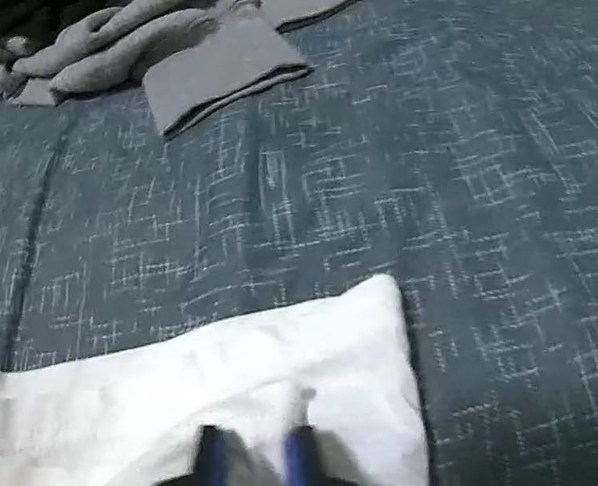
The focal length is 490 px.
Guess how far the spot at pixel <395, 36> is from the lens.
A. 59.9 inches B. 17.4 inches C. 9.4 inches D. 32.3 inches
C.
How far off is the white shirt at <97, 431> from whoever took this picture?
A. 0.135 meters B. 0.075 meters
A.
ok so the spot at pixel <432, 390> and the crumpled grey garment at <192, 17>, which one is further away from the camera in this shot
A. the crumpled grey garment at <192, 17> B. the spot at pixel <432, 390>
A.
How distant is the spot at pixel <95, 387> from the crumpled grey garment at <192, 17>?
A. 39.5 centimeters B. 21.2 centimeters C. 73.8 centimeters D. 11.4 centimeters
B.
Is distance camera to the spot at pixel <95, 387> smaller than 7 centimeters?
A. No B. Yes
A.
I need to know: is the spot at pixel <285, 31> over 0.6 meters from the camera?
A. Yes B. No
B.
